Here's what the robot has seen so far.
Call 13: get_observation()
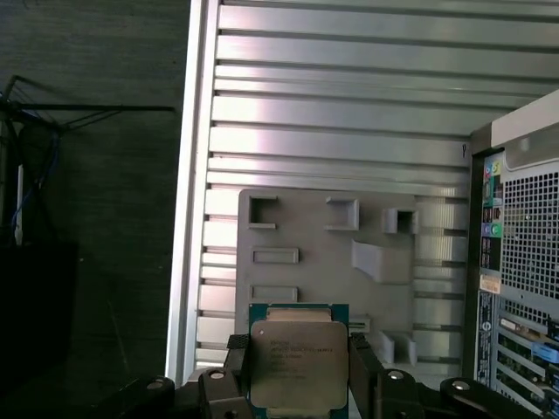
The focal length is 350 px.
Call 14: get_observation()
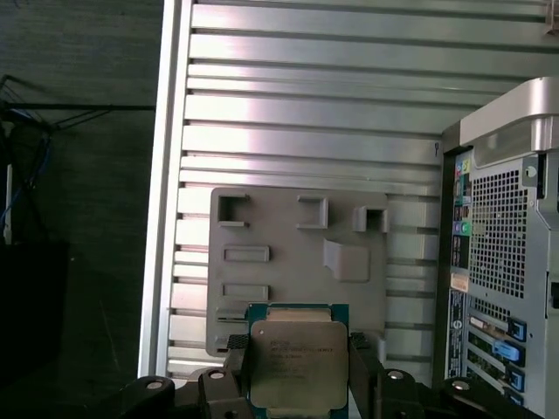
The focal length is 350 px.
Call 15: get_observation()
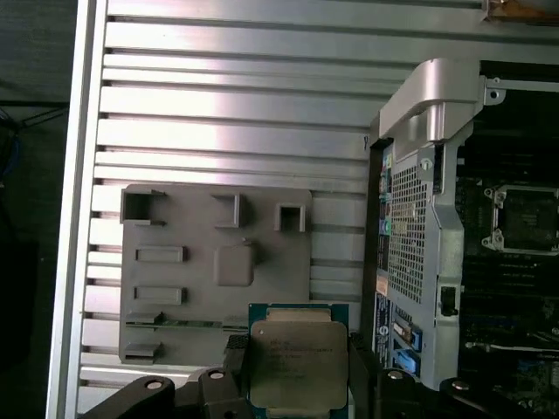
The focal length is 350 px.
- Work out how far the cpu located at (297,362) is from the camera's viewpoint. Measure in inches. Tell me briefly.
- Roughly 5.9 inches from the viewpoint.
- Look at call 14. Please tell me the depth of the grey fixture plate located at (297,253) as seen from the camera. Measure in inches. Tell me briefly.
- It's about 16.7 inches away.
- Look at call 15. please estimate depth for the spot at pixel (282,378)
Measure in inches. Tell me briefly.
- Roughly 5.9 inches from the viewpoint.
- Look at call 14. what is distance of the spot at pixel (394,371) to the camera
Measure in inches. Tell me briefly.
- The depth is 4.4 inches.
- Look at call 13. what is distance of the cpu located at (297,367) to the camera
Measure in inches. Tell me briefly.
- 5.9 inches or so.
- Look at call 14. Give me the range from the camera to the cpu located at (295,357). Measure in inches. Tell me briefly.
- Around 5.9 inches.
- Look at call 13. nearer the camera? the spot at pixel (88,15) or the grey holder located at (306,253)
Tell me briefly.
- Going with the grey holder located at (306,253).
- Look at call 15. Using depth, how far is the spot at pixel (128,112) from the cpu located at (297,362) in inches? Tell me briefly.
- Around 14.7 inches, point to point.
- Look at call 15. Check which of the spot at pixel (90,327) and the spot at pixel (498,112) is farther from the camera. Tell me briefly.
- The spot at pixel (90,327) is the more distant one.
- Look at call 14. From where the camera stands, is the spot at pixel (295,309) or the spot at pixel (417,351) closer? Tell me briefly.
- The spot at pixel (295,309) is nearer.
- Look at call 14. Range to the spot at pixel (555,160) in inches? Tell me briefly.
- That's 10.8 inches.
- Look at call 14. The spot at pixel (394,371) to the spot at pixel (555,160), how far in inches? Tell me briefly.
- Around 10.4 inches.
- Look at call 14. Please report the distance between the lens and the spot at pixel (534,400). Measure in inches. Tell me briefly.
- The spot at pixel (534,400) sits about 10.6 inches away.
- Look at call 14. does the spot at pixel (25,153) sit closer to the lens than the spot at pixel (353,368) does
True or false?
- False.
